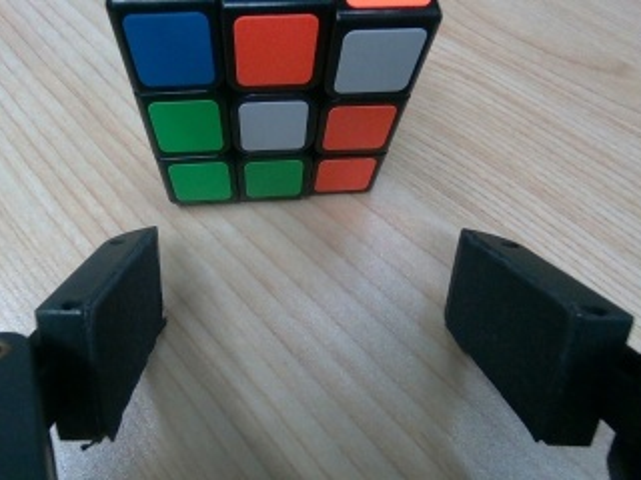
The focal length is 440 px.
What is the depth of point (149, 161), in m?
0.13
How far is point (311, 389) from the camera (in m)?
0.10
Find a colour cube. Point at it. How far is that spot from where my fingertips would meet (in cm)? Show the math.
Where the fingertips would meet: pixel (296, 264), depth ≈ 11.2 cm
Colour cube: pixel (273, 81), depth ≈ 7.6 cm
Forward = object depth - fingertip depth = 7.6 - 11.2 = -3.6 cm
Right of the fingertips ≈ -0.7 cm
Down from the fingertips ≈ -3.4 cm
Straight-line distance = sqrt(forward^2 + right^2 + down^2) = sqrt((-3.6)^2 + (-0.7)^2 + (-3.4)^2) = 5.0 cm
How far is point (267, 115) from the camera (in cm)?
8.3
